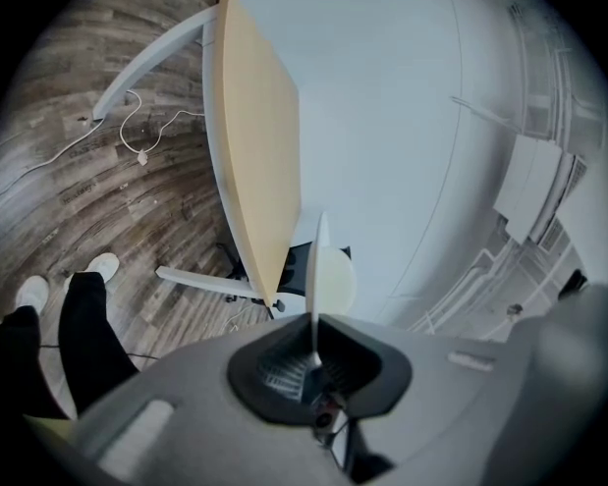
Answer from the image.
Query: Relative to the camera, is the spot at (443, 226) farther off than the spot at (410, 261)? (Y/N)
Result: N
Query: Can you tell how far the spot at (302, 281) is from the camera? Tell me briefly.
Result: Close to 114 centimeters.
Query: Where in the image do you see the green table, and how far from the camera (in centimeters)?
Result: I don't see the green table anywhere in the frame.
